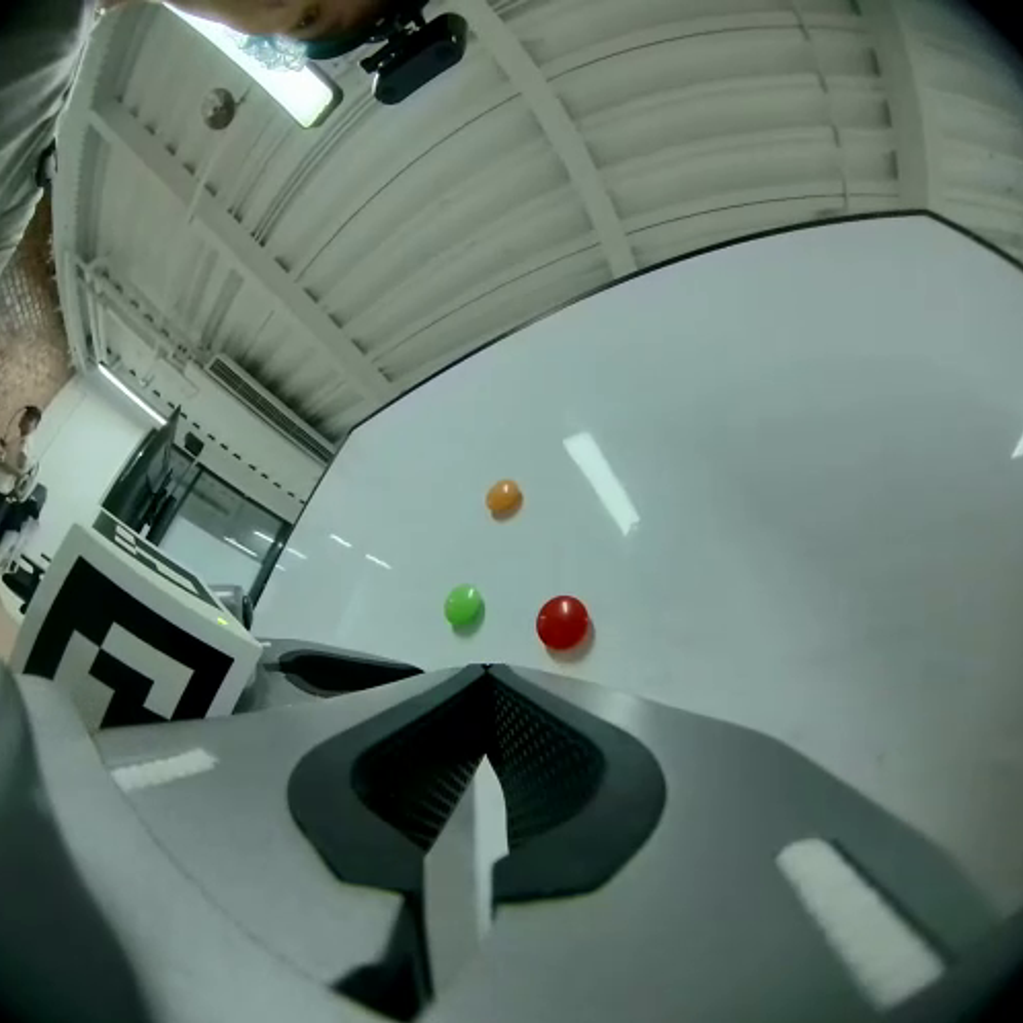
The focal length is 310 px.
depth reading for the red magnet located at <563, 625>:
15.8cm
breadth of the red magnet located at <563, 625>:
2.8cm
